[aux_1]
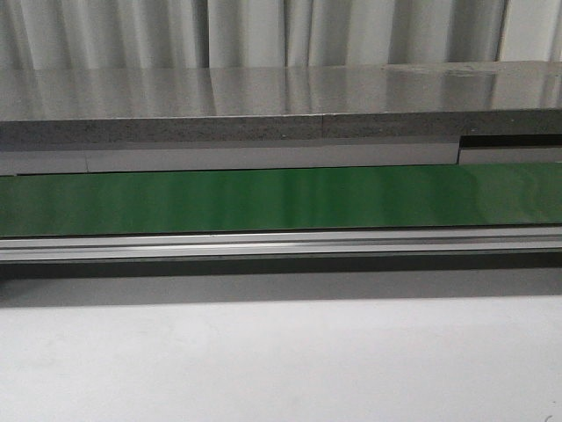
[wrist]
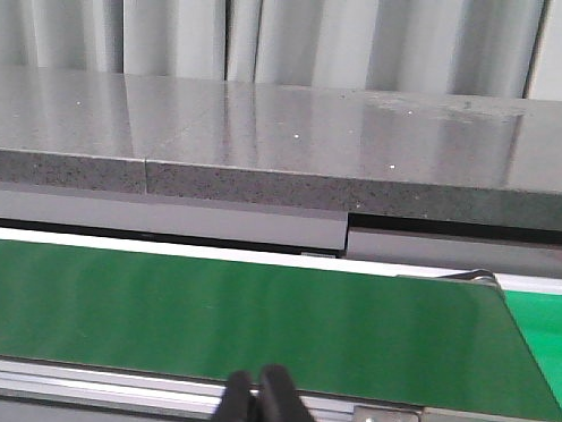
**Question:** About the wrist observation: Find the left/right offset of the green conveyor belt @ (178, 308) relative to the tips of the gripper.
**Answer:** Left 5.5 cm.

